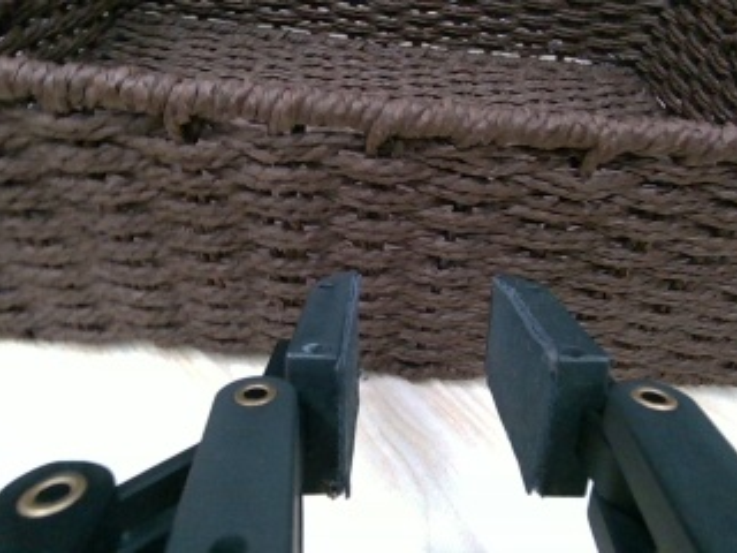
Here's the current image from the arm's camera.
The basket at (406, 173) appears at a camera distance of 5 in.
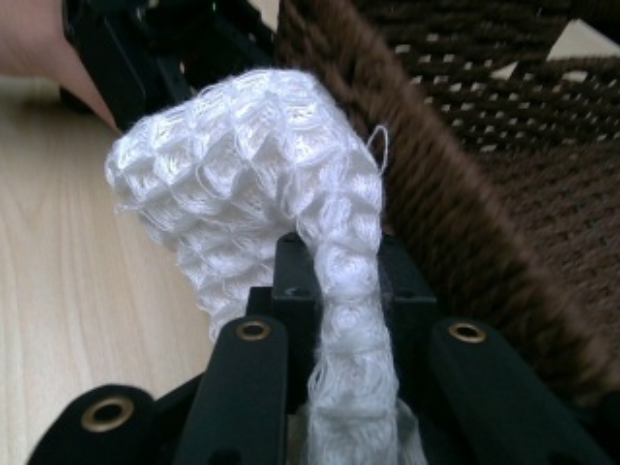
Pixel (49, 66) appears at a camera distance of 7 in.
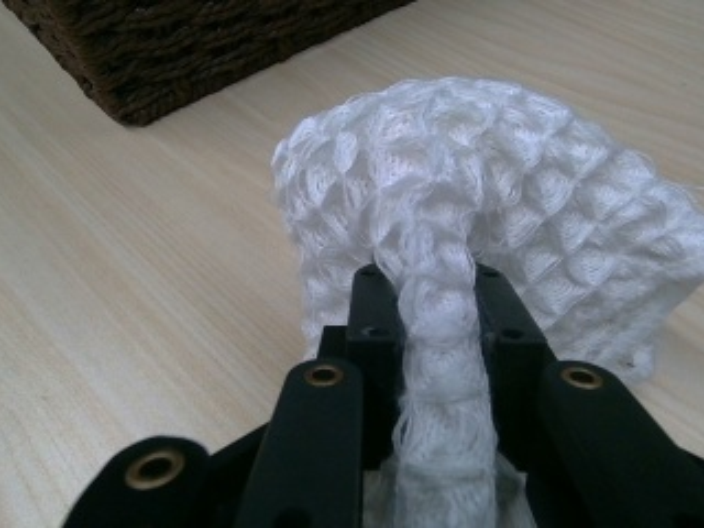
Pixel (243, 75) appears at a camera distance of 9 in.
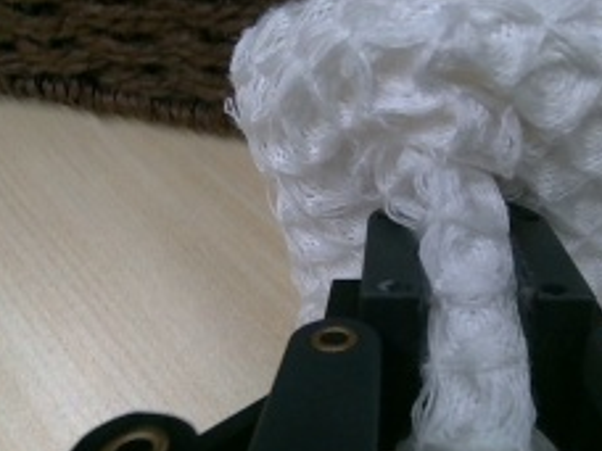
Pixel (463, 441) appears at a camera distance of 3 in.
